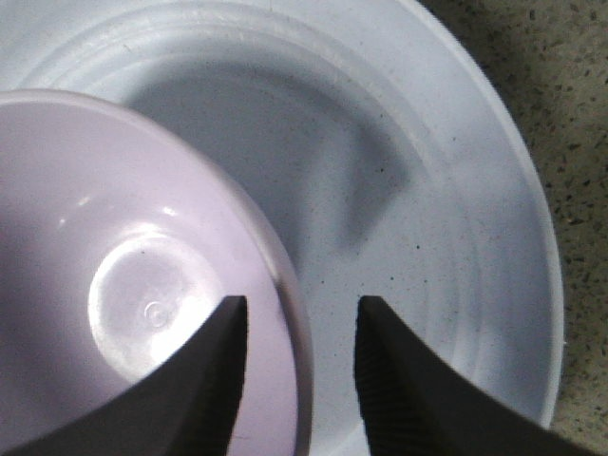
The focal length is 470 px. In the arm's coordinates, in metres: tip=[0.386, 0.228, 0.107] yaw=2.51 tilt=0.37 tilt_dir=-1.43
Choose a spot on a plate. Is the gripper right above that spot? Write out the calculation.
Plate: at (351, 116)
Going straight down, the gripper lands at: (305, 333)
Error right in the picture ≈ 0.006 m
Error up in the picture ≈ 0.058 m
Picture right, in the arm's axes = (cos(yaw), sin(yaw)) = (cos(2.51), sin(2.51)) = (-0.807, 0.590)
Picture up, in the arm's axes = (-sin(yaw), cos(yaw)) = (-0.590, -0.807)
Move = error right * picture right + error up * picture up = 0.006 * (-0.807, 0.590) + 0.058 * (-0.590, -0.807) = (-0.039, -0.043) m
Goal = tip + move = (0.386, 0.228) + (-0.039, -0.043) = (0.347, 0.185) m
Distance to move = sqrt((-0.039)^2 + (-0.043)^2) = 0.058 m
Lined up (within 0.02 m)? 0.058 >= 0.02, so no
